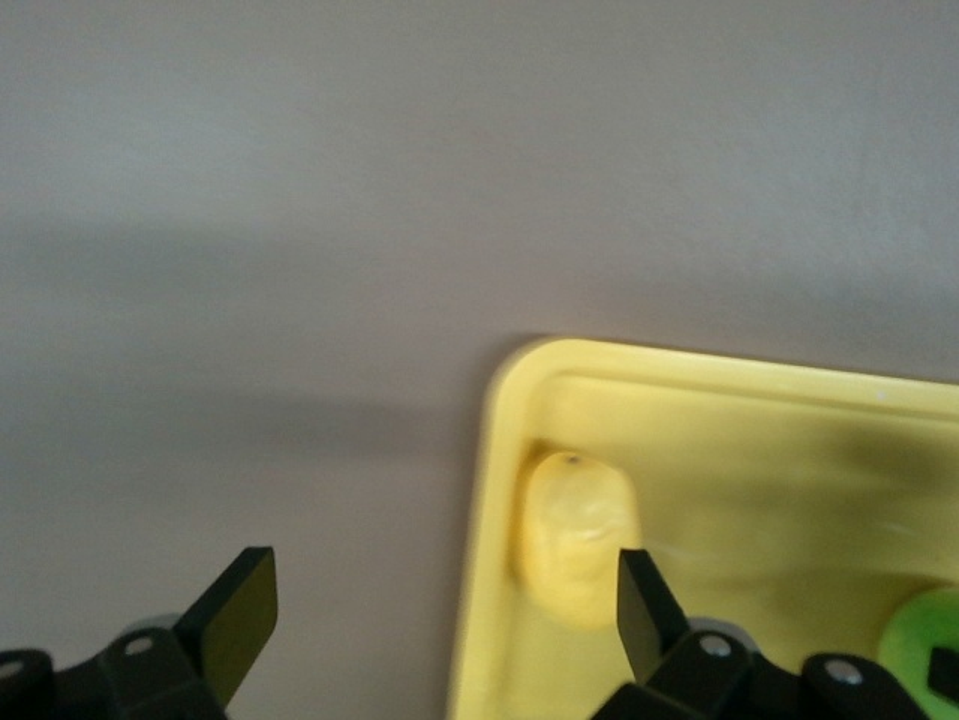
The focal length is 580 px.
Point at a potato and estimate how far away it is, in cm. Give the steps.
Pixel: (573, 536)
Endpoints: (550, 614), (599, 463)
Size in the image = √((599 - 550)² + (614 - 463)²) = 159 px
True size ≈ 7.3 cm
Distance = focal length × true size / size in the image = 580 × 7.3 / 159 = 26.6 cm
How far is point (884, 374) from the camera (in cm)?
27.8
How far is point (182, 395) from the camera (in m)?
0.300
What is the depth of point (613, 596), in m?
0.271
